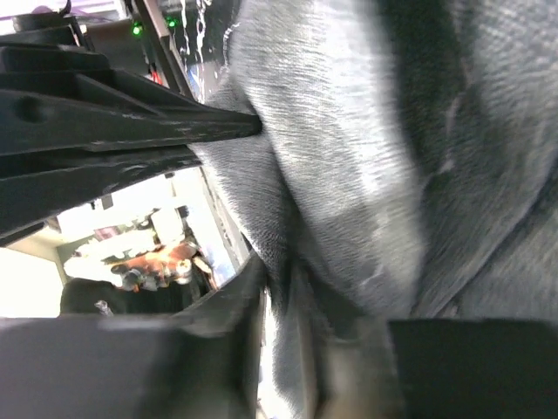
**Guess how far the surface at <255, 211> is from the lens. Write numbers in words.**
One hundred thirty-seven millimetres

**Work out how far the surface at <329, 168> is from the camera's viewpoint. Write numbers in words.**
One hundred thirteen millimetres

**In terms of distance from the camera, does the surface at <420, 400> exceed the surface at <418, 226>? Answer yes or no.**
No

**Hey, which is nearer the camera, the surface at <205, 193> or the surface at <362, 203>?**
The surface at <362, 203>

**Camera-to-surface at <445, 304> range? Write numbers in words.**
Ninety-six millimetres

**I'm wondering how far the surface at <329, 168> is from the surface at <445, 304>. Write numbers in words.**
Fifty-four millimetres

